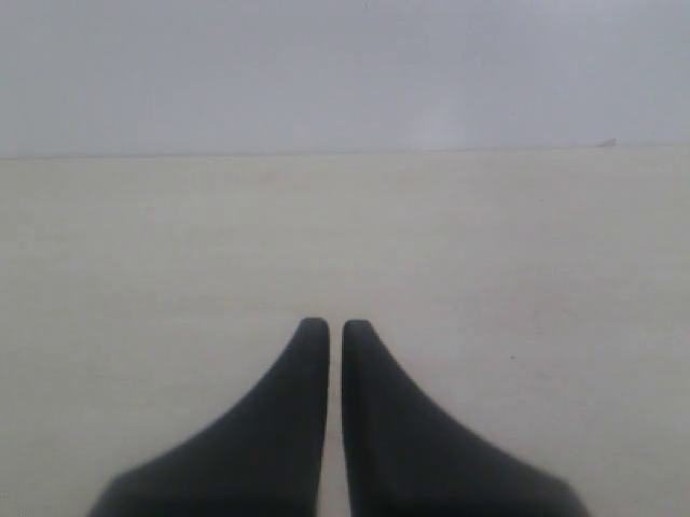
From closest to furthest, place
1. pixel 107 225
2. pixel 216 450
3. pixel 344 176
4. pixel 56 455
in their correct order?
pixel 216 450 → pixel 56 455 → pixel 107 225 → pixel 344 176

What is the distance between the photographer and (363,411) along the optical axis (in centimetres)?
7.8

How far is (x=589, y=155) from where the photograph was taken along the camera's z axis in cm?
68.1

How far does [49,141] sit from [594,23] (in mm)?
660

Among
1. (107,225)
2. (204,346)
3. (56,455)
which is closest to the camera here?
(56,455)

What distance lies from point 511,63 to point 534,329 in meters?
0.36

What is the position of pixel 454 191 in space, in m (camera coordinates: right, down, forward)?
(0.126, -0.049, 0.601)

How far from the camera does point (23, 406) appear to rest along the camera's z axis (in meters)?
0.35

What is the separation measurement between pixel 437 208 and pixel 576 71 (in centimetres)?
25.8

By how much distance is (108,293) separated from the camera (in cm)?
45.1

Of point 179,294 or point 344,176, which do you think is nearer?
point 179,294

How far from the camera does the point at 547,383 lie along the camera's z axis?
0.36 m

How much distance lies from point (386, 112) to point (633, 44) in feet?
0.97

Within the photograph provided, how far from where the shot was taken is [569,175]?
0.63 metres

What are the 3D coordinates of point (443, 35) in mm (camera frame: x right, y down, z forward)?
(115, -228, 608)

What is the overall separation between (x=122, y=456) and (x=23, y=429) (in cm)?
7.2

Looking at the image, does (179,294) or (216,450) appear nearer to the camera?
(216,450)

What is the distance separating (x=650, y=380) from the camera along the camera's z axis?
14.24 inches

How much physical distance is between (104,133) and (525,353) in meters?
0.54

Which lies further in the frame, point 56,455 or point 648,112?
point 648,112

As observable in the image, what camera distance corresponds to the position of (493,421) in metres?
0.34

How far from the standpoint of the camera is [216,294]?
446 mm

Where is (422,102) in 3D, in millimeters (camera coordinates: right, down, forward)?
(98, -163, 656)
